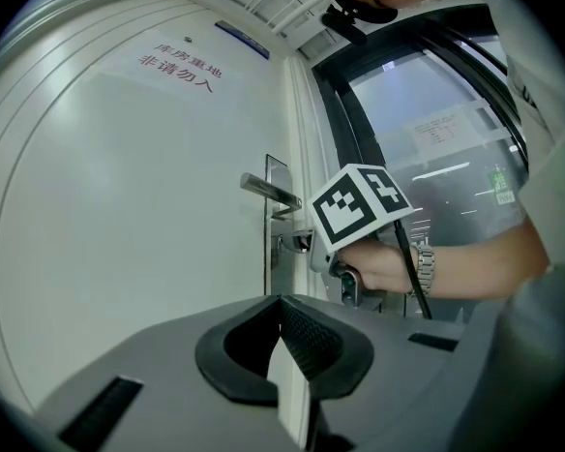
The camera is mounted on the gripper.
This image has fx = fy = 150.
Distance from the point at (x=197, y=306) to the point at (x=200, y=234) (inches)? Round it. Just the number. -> 4
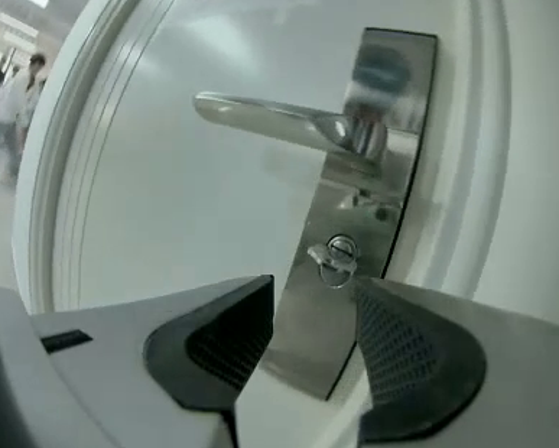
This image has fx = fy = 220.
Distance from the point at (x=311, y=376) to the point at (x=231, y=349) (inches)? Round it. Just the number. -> 5
